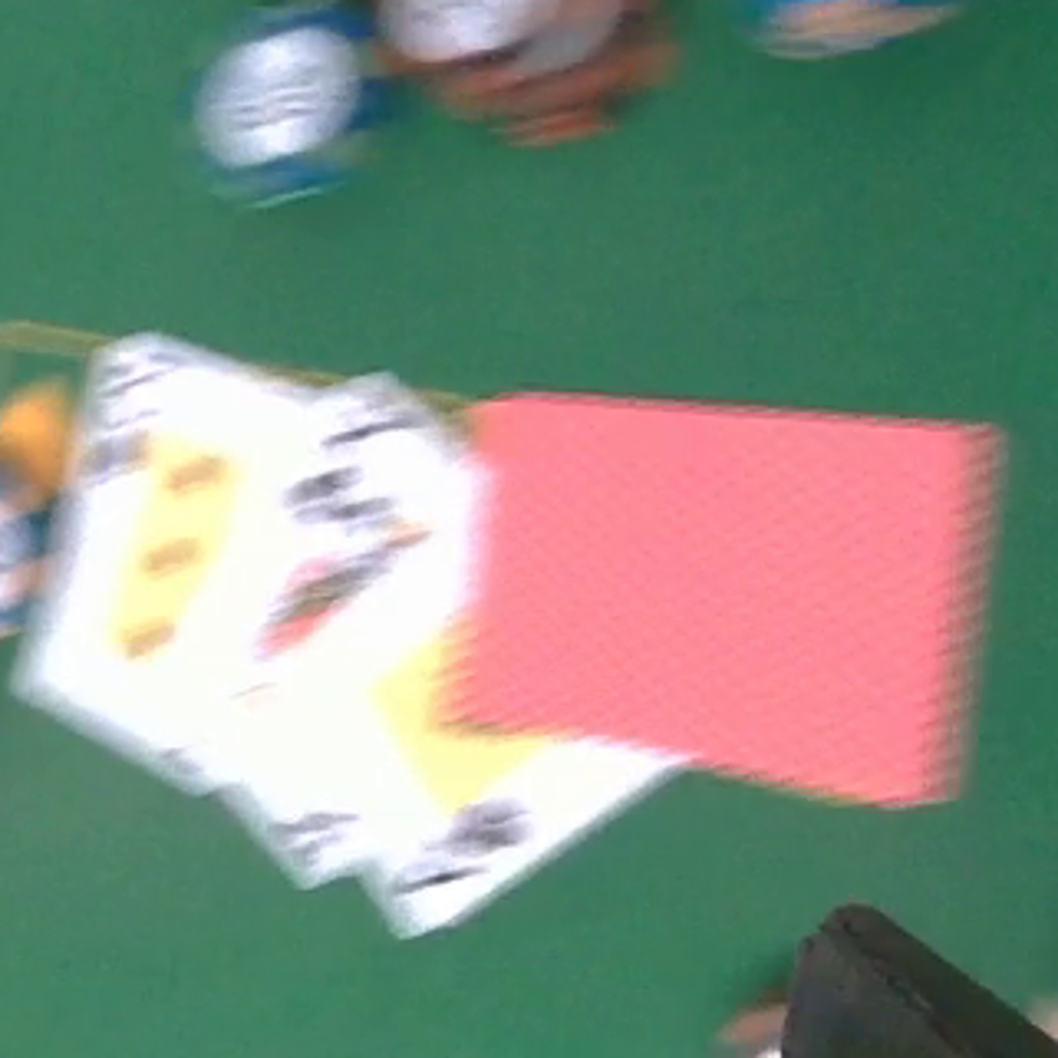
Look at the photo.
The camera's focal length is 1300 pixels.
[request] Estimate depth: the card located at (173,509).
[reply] Approximately 292mm
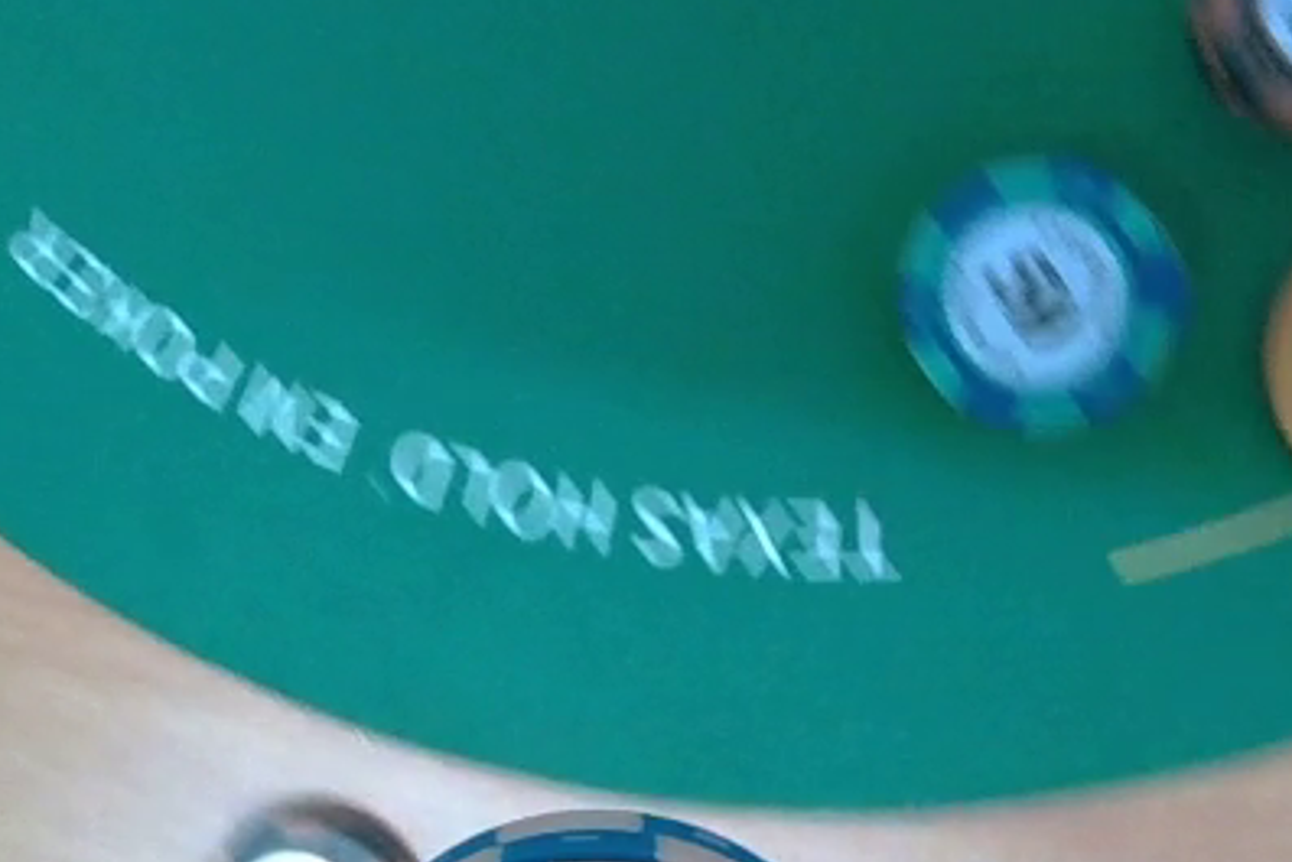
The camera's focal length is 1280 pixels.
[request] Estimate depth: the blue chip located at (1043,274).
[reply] Approximately 194mm
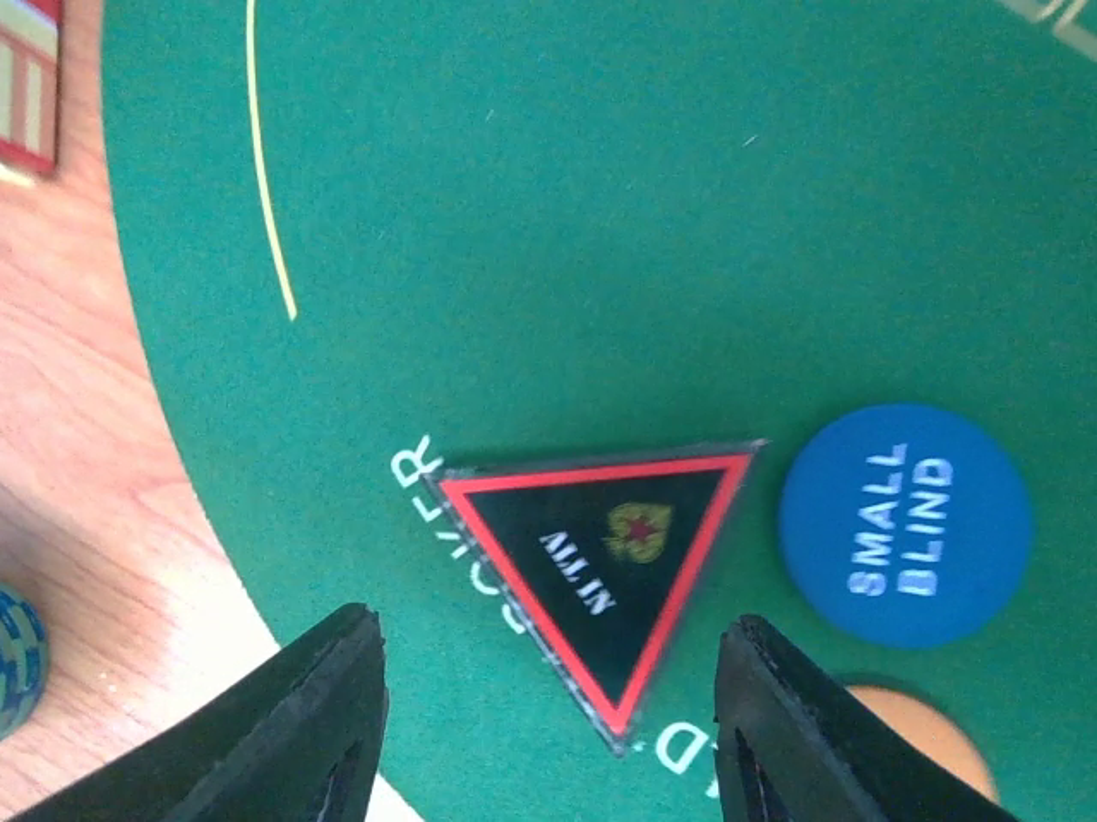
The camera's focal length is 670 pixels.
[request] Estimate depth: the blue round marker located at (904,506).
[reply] Approximately 134mm
